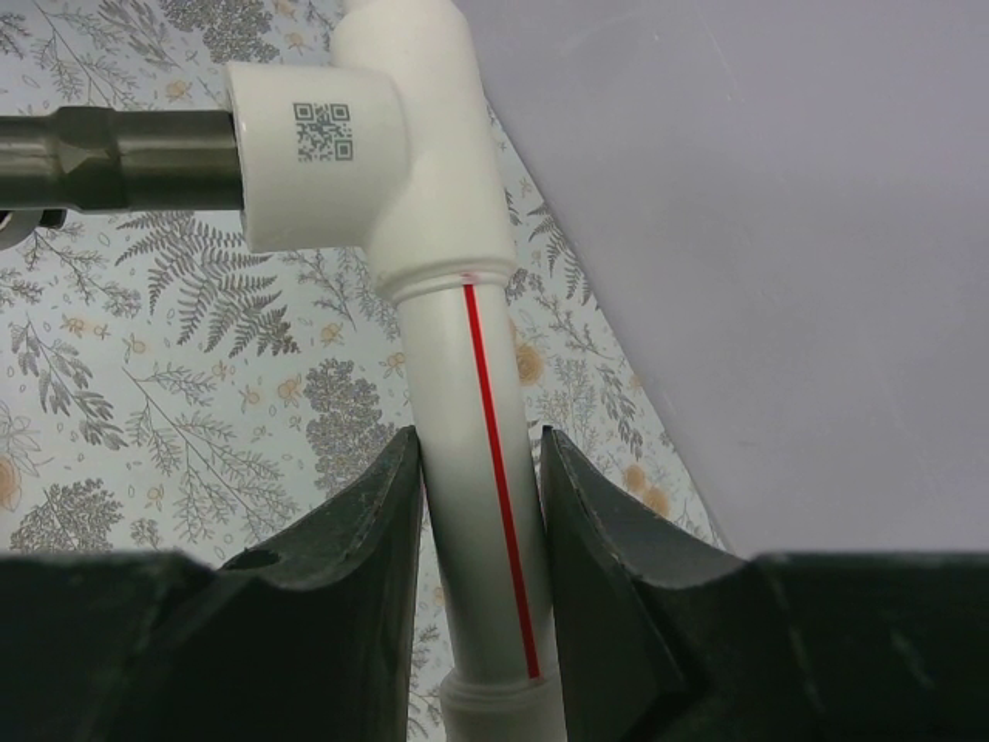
Would the right arm have the shorter reach to the QR code, if arms stood at the photo's left and right edges?
a) yes
b) no
b
If something struck the QR code on its left as seen in the photo, would the QR code move toward the edge or the middle of the frame?
a) the middle
b) the edge
a
